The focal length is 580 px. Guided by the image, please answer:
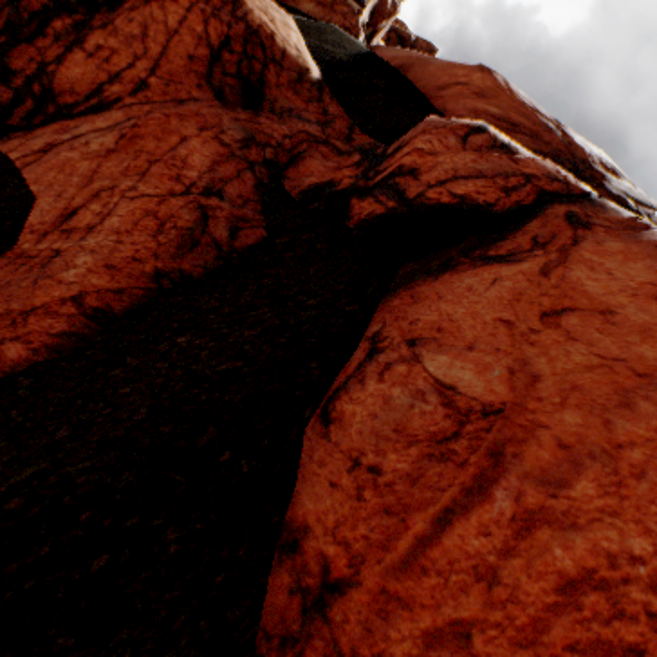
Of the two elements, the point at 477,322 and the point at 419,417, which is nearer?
the point at 419,417

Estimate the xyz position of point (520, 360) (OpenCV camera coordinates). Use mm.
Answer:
(1352, 216, 3918)

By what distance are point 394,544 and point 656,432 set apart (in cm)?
166

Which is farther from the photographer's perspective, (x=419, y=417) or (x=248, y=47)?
(x=248, y=47)

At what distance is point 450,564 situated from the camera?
10.7 ft

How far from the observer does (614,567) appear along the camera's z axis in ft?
9.81

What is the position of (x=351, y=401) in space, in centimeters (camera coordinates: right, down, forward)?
(19, 54, 431)

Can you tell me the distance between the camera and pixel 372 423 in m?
4.08

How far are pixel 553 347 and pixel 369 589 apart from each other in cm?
197

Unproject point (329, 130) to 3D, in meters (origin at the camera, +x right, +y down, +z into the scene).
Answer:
(0.04, -2.45, 7.07)

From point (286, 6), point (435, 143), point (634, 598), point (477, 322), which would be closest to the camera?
point (634, 598)

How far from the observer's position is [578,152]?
9370 mm

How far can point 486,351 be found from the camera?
13.5 feet

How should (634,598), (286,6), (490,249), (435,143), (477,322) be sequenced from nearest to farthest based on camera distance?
(634,598) < (477,322) < (490,249) < (435,143) < (286,6)

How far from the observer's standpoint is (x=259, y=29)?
7.25 metres

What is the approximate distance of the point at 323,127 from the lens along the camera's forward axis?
707 centimetres

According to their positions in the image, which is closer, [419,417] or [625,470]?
[625,470]

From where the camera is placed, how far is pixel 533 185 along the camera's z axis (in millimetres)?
5316

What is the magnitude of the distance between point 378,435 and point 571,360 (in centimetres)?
141

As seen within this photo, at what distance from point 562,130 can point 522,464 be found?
8035 millimetres

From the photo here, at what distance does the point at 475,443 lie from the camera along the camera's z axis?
11.7ft

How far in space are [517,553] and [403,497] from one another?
76cm

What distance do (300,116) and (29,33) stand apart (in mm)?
3178
